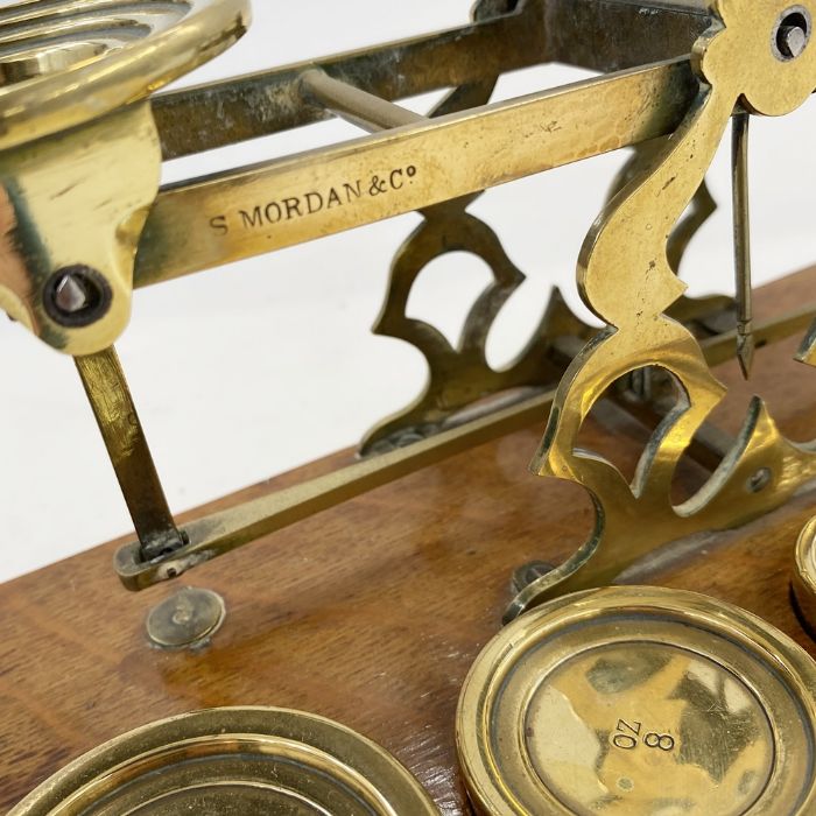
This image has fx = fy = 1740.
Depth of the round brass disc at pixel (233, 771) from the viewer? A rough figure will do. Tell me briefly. Looks like 28 cm.
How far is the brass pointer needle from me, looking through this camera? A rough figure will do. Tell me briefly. Approximately 31 cm.
